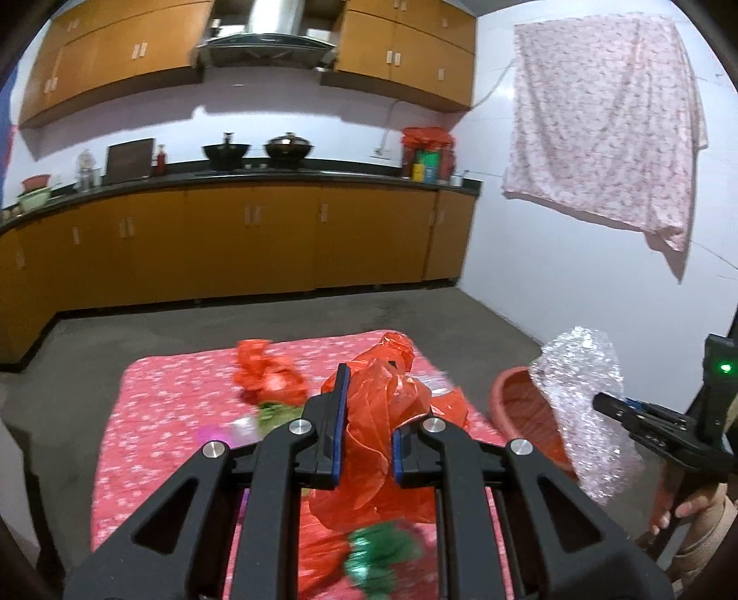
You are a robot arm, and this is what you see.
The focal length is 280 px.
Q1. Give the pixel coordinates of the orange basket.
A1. (516, 406)

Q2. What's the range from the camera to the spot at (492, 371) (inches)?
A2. about 50.9 inches

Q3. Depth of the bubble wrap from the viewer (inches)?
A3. about 7.9 inches

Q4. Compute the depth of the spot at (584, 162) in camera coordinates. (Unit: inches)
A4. about 41.6 inches

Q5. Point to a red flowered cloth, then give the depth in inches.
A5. (161, 415), 11.8 inches

